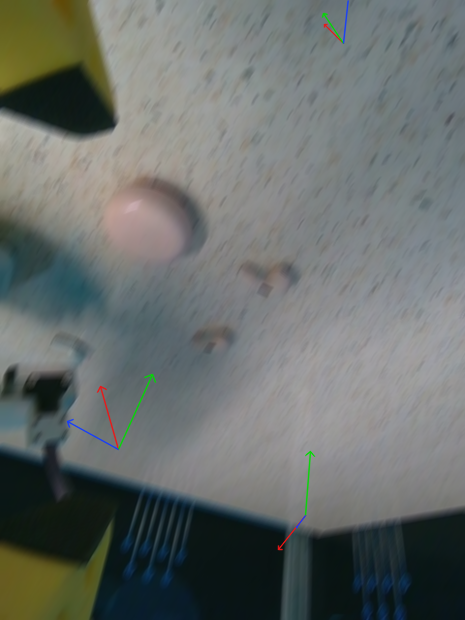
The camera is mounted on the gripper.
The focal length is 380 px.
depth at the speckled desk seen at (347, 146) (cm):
17.0
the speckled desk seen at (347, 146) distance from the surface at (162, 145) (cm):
8.8
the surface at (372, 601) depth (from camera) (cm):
61.6
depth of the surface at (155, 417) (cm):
44.6
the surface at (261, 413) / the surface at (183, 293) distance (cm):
18.5
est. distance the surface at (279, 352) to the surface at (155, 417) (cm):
21.3
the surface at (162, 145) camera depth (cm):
18.4
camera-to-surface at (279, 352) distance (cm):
30.4
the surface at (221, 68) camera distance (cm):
15.4
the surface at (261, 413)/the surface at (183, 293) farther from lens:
surface at (261, 413)
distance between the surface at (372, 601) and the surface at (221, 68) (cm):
78.0
